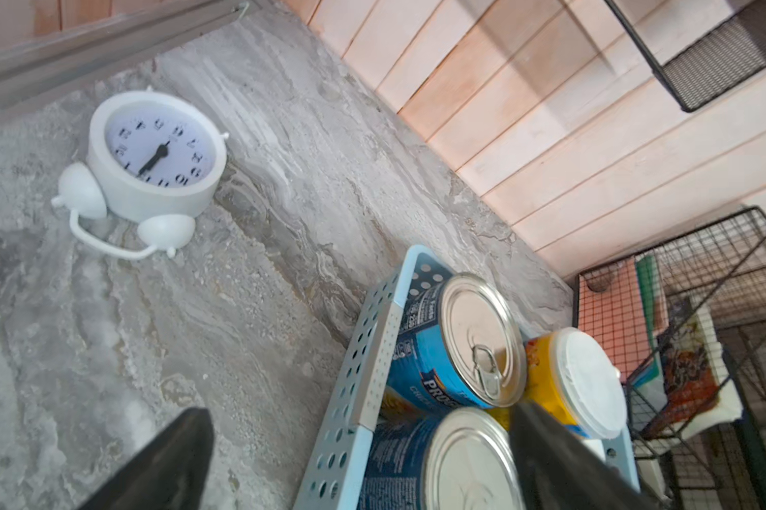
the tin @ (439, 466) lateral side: right
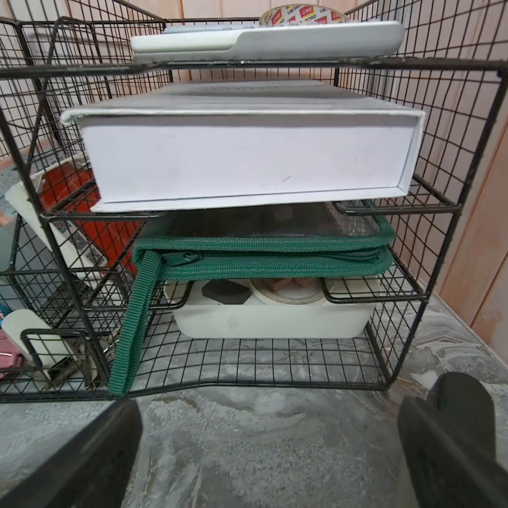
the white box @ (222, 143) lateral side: left
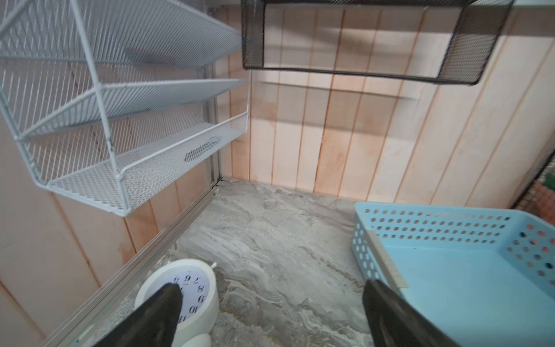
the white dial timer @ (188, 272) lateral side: left
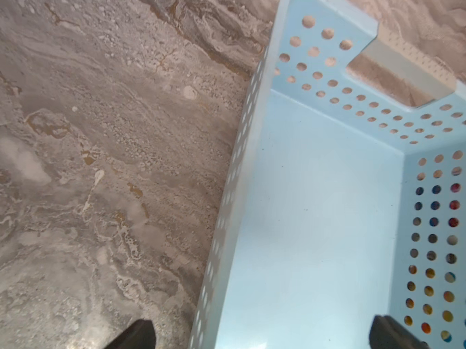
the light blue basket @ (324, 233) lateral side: right
